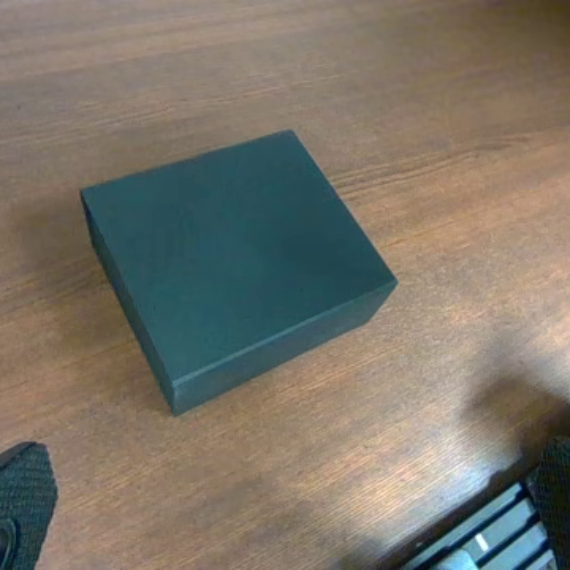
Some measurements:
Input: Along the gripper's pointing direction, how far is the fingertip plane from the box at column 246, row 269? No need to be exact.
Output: Close to 0.30 metres.
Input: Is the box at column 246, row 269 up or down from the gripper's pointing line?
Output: Move the gripper down.
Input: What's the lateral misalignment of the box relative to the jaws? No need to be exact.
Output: 0.04 metres to the left, roughly.
